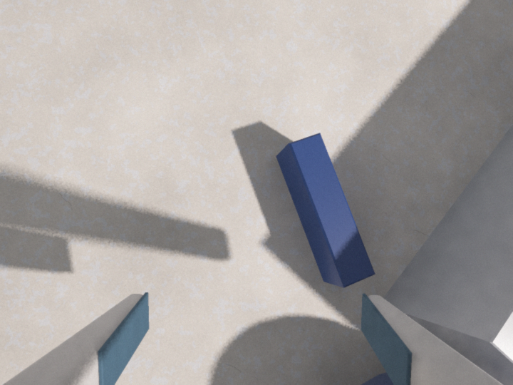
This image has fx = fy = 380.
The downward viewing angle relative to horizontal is 78 degrees.
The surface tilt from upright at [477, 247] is 0 degrees.
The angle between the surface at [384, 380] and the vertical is 7 degrees.
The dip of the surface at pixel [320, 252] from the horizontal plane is 90 degrees.
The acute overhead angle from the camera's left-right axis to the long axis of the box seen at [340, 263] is 69 degrees.
